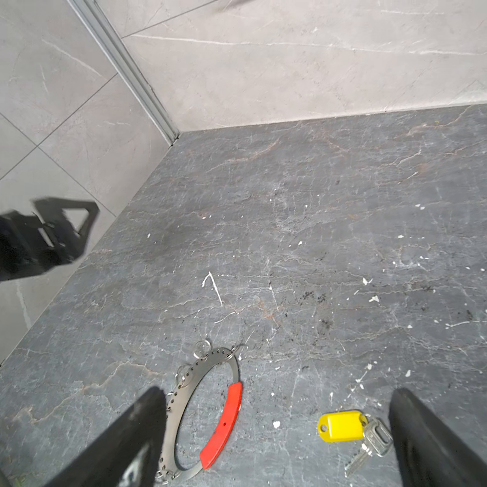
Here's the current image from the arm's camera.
What's the z-distance of the red segment at (210, 452) from the camera? Somewhere near 29.6 cm.
What's the z-distance of the yellow key at (340, 427) from the camera? Somewhere near 26.6 cm.
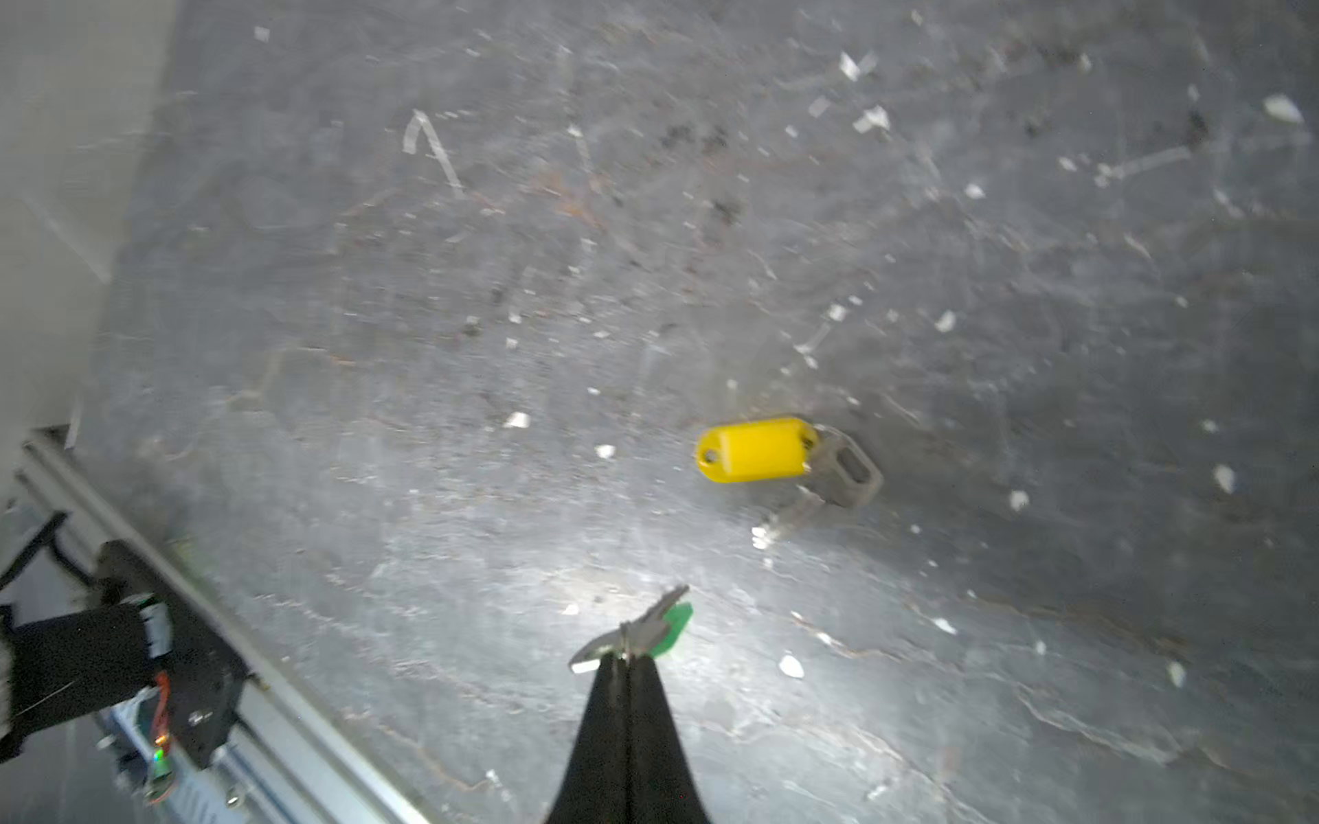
What's the z-distance of the yellow key at (758, 450) from the camera? Somewhere near 18.9 cm.
